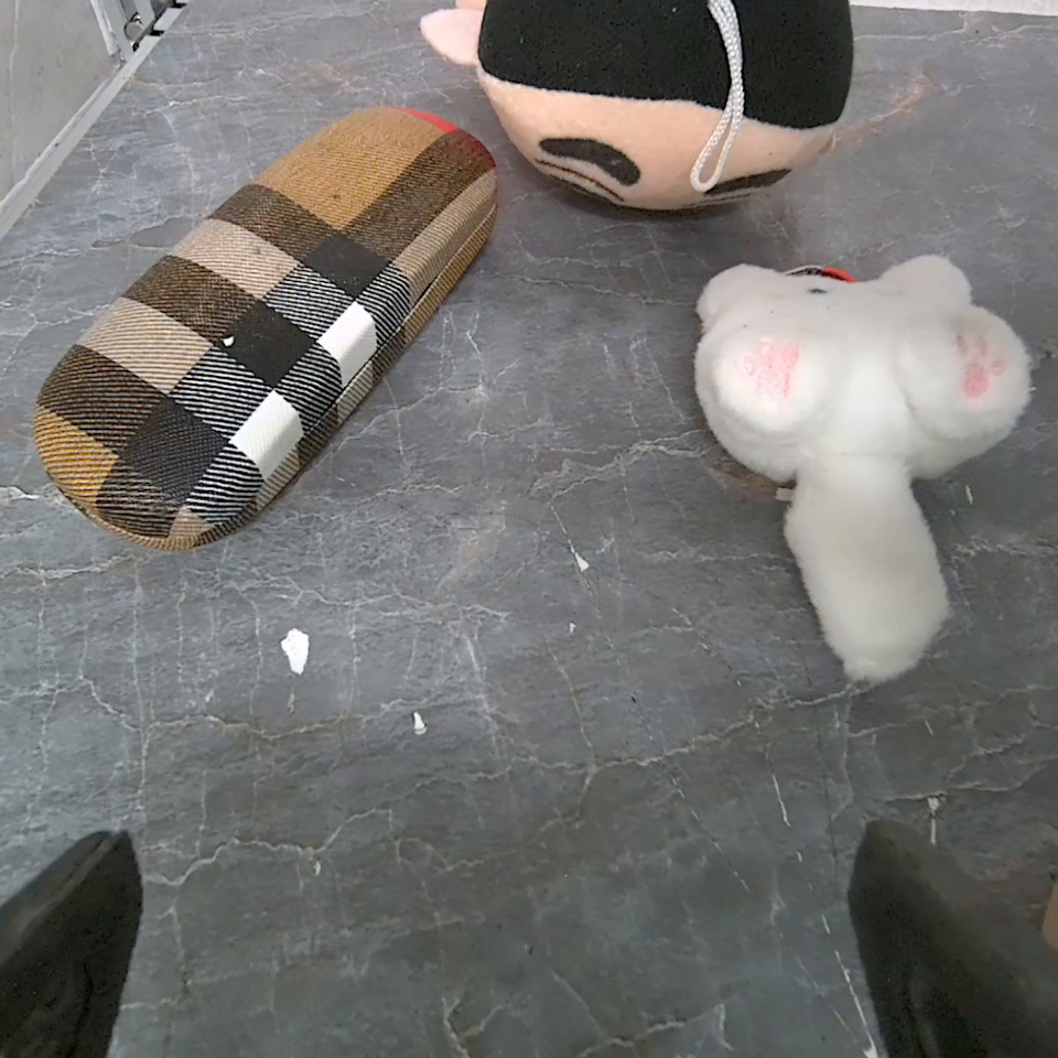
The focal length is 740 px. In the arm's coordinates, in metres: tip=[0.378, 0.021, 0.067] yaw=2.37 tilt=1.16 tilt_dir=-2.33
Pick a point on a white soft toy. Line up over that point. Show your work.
White soft toy: pixel (861, 408)
Going straight down, the gripper lands at: (504, 957)
Error right in the image ≈ 0.082 m
Error up in the image ≈ 0.094 m
Image right, in the arm's axes = (cos(yaw), sin(yaw)) = (cos(2.37), sin(2.37)) = (-0.717, 0.697)
Image up, in the arm's axes = (-sin(yaw), cos(yaw)) = (-0.697, -0.717)
Move = error right × image right + error up × image up = 0.082 × (-0.717, 0.697) + 0.094 × (-0.697, -0.717) = (-0.124, -0.010) m
Goal = tip + move = (0.378, 0.021) + (-0.124, -0.010) = (0.254, 0.011) m
Length of the move = √((-0.124)² + (-0.010)²) = 0.124 m
Lined up before moving (within 0.02 m)? 0.124 ≥ 0.02, so no
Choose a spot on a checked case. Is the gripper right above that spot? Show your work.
Checked case: pixel (277, 325)
Going straight down, the gripper lands at: (504, 957)
Error right in the image ≈ -0.056 m
Error up in the image ≈ 0.124 m
Image right, in the arm's axes = (cos(yaw), sin(yaw)) = (cos(2.37), sin(2.37)) = (-0.717, 0.697)
Image up, in the arm's axes = (-sin(yaw), cos(yaw)) = (-0.697, -0.717)
Move = error right × image right + error up × image up = -0.056 × (-0.717, 0.697) + 0.124 × (-0.697, -0.717) = (-0.046, -0.128) m
Goal = tip + move = (0.378, 0.021) + (-0.046, -0.128) = (0.332, -0.107) m
Length of the move = √((-0.046)² + (-0.128)²) = 0.136 m
Lined up (within 0.02 m)? 0.136 ≥ 0.02, so no
